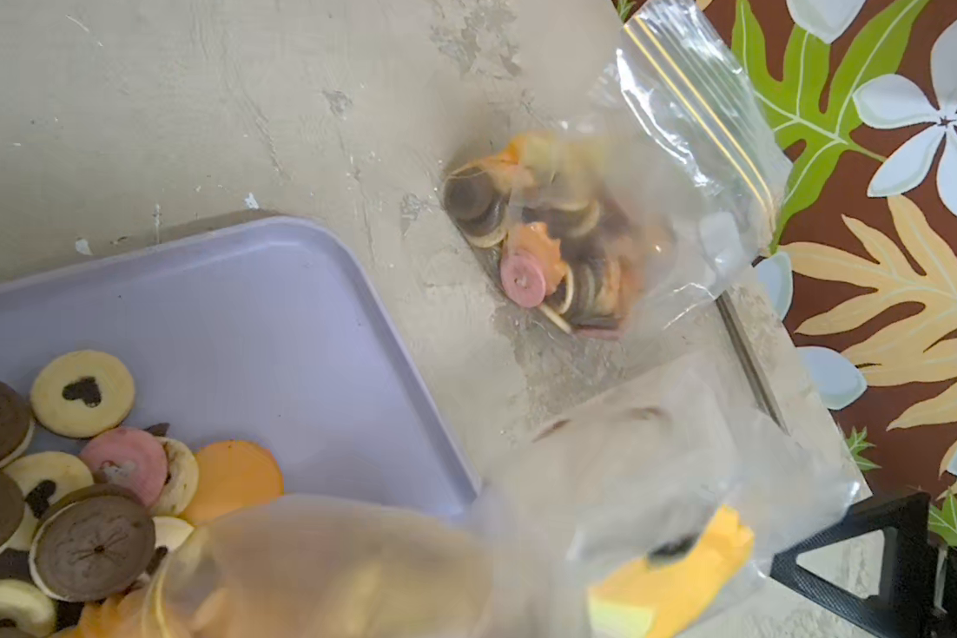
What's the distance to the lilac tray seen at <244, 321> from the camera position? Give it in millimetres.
~264 millimetres
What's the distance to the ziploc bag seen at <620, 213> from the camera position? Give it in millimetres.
~326 millimetres
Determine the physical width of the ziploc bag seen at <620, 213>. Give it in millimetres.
~169 millimetres
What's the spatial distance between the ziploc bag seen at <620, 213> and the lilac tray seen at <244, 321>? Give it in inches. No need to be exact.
~8 inches
